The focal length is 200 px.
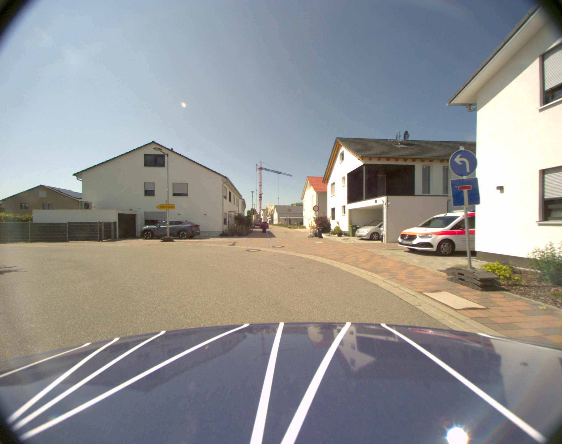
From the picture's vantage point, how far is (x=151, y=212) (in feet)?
63.0

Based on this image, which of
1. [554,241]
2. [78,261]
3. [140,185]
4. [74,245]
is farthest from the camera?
[140,185]

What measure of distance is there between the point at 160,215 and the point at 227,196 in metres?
6.96

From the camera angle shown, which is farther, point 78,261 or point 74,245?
point 74,245

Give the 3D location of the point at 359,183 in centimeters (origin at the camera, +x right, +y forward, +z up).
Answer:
(724, 1851, 383)

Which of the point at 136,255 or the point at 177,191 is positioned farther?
the point at 177,191

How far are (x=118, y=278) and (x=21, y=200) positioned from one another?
204ft

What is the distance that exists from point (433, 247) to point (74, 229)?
21880 millimetres

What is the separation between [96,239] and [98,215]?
266 cm

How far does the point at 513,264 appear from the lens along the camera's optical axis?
5.71 m

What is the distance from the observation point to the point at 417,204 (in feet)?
41.7

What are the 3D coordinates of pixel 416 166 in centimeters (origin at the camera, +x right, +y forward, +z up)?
(1066, 1562, 459)

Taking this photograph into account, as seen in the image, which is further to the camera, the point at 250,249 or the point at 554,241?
the point at 250,249

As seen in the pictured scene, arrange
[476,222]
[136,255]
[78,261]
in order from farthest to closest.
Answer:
[136,255], [78,261], [476,222]

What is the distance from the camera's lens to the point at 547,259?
16.3 ft

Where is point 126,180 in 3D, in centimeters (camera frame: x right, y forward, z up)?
(-1485, 1888, 421)

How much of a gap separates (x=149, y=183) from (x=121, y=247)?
29.1 ft

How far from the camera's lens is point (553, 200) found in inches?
196

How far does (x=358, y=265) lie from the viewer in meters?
7.06

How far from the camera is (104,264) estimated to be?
26.6ft

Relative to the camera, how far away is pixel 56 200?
43.1 meters

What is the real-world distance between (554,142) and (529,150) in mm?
501

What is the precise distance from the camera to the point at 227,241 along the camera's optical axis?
1590 centimetres
